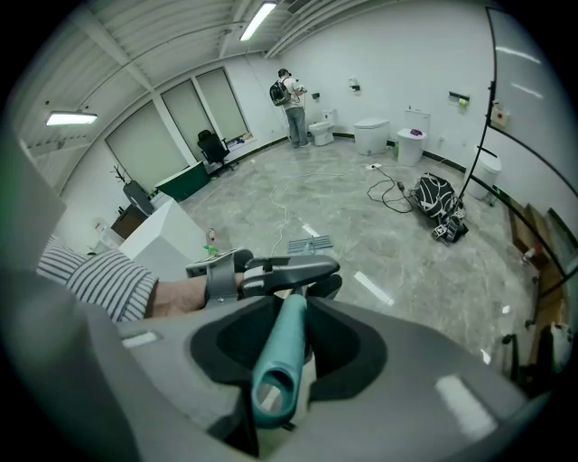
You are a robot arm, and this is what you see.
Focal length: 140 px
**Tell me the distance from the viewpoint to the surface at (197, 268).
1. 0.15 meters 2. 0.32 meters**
1

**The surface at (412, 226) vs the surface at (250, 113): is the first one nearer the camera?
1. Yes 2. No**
1

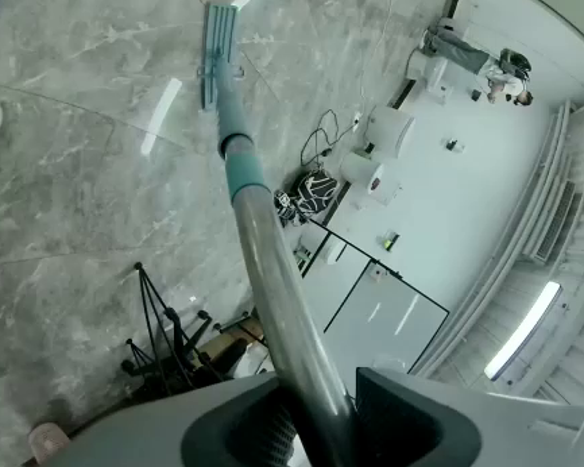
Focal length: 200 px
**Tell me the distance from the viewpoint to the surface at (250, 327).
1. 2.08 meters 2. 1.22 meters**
1

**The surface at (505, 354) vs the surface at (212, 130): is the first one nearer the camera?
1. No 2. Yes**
1

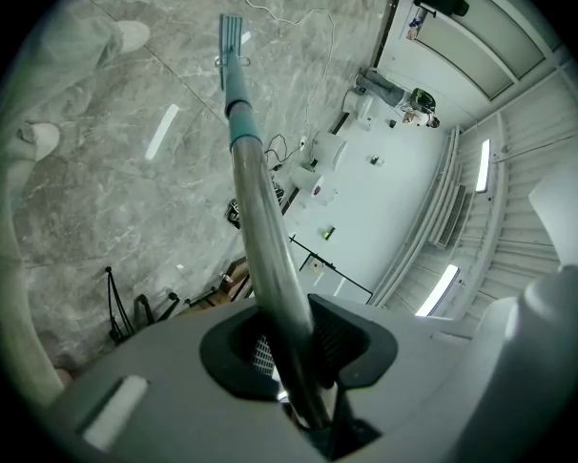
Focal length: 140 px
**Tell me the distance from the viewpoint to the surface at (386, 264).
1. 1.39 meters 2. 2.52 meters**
2

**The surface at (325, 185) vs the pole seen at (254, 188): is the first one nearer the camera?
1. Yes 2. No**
2

